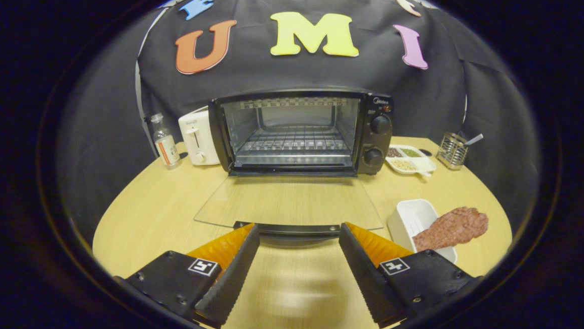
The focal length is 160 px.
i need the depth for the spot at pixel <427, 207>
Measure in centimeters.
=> 18 centimeters
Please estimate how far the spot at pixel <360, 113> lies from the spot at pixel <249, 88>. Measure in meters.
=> 0.49 meters
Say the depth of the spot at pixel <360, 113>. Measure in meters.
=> 0.25 meters
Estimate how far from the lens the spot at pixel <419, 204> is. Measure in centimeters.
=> 19 centimeters
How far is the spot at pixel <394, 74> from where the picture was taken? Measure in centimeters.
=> 48 centimeters
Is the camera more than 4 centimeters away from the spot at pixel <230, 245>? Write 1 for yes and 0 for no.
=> 1
